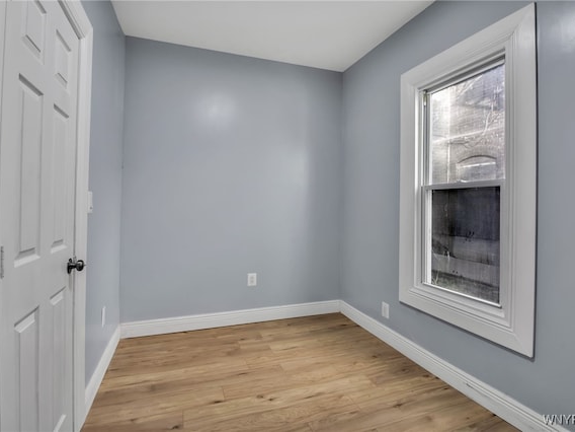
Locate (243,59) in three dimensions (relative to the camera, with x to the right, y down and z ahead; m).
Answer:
(-0.43, -1.52, 2.87)

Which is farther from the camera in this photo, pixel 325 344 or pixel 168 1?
pixel 325 344

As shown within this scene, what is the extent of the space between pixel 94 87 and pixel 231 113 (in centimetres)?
131

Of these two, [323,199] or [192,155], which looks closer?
[192,155]

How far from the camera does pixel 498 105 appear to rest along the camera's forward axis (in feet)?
5.90

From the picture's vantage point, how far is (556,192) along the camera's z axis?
146 cm

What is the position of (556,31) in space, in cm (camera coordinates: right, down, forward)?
(128, -88, 146)

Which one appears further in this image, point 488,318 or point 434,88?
point 434,88

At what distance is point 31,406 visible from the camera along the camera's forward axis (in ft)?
3.42

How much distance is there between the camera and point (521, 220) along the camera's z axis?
1586mm

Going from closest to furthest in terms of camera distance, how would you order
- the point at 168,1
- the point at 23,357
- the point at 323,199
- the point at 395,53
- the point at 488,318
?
the point at 23,357 → the point at 488,318 → the point at 168,1 → the point at 395,53 → the point at 323,199

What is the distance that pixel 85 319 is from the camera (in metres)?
1.59

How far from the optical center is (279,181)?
302cm

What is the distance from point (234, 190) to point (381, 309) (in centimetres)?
173

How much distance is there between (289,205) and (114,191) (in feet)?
5.17

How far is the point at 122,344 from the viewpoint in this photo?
2.41m

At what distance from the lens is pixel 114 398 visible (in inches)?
68.3

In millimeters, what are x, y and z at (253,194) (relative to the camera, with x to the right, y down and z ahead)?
(-340, -215, 2917)

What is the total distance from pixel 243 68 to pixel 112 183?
1.63 metres

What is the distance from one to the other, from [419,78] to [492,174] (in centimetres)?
91

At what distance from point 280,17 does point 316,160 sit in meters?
1.33

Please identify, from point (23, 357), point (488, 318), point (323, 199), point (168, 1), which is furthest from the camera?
point (323, 199)

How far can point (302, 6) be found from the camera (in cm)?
217
